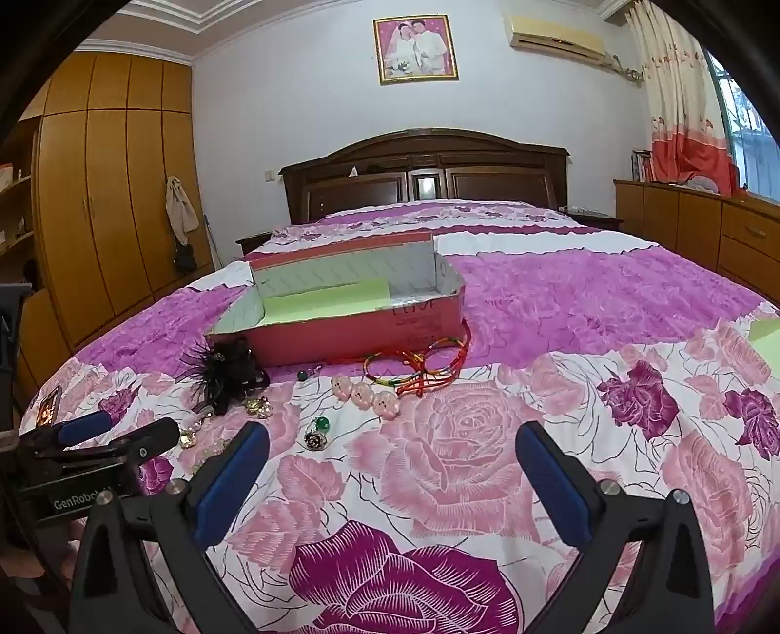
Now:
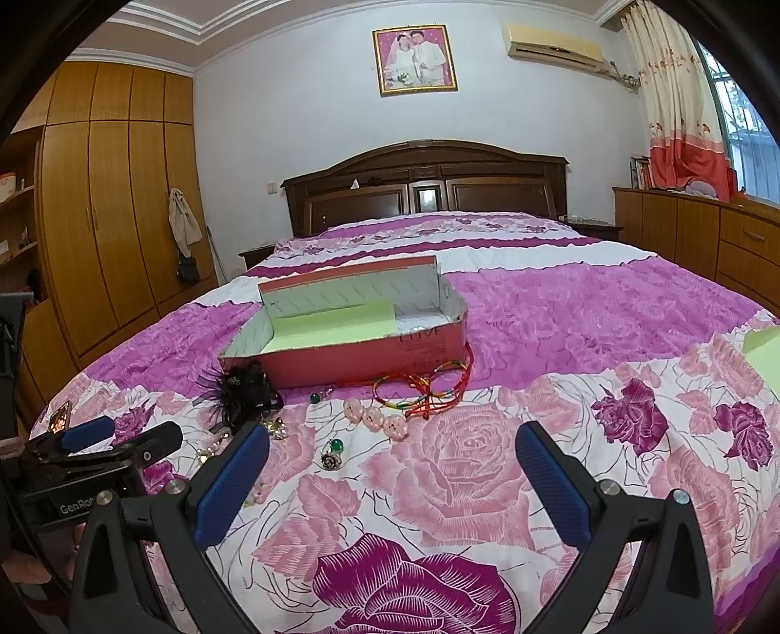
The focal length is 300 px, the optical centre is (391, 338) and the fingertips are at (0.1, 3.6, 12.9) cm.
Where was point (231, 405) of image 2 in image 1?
[214, 382]
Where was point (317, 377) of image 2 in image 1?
[305, 354]
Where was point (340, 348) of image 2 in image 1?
[329, 322]
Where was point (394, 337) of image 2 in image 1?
[386, 310]
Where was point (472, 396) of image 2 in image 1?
[470, 373]
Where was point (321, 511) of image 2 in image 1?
[302, 495]
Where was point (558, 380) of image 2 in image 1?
[561, 359]
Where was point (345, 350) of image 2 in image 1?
[334, 324]
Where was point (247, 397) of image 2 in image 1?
[231, 373]
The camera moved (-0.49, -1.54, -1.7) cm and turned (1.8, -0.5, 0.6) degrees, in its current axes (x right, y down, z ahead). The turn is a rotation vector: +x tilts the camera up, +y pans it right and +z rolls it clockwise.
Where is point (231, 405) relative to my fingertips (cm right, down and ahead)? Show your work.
Same point in image 1: (214, 382)
Lens distortion: too large to triangulate
Depth ≈ 25.8 cm
Right of the camera ≈ -15.6 cm
Down from the camera ≈ 6.5 cm
Offset = (right, down, depth) - fingertips = (-15.6, 6.5, 25.8) - (0.1, 3.6, 12.9) = (-15.7, 2.9, 12.9) cm
Would the fingertips close on that exact spot? no
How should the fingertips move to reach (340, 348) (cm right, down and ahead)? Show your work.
Same point in image 1: (329, 322)
Lens distortion: small
Corrected for the turn = (329, 322) rotated by (-1.8, 0.5, -0.6) degrees = (332, 332)
Parallax in y = 332 - 348 = -16 px
Pixels from centre = 332 - 338 = -6 px
Depth = (focal length · move down - pixels from centre · move ahead) / parallax = (300 · (-1.54) - (-6) · (-1.7)) / (-16) = (-462 - 10.2) / (-16) = -472.2 / (-16) = 29.5 cm
Right of the camera = (x - centre x) · depth / focal length = (340 - 391) · 29.5 / 300 = -5.0 cm
Down from the camera = (y - centre y) · depth / focal length = (348 - 338) · 29.5 / 300 = 1.0 cm
Offset = (right, down, depth) - fingertips = (-5.0, 1.0, 29.5) - (0.1, 3.6, 12.9) = (-5.1, -2.6, 16.6) cm
Would the fingertips close on that exact spot? no
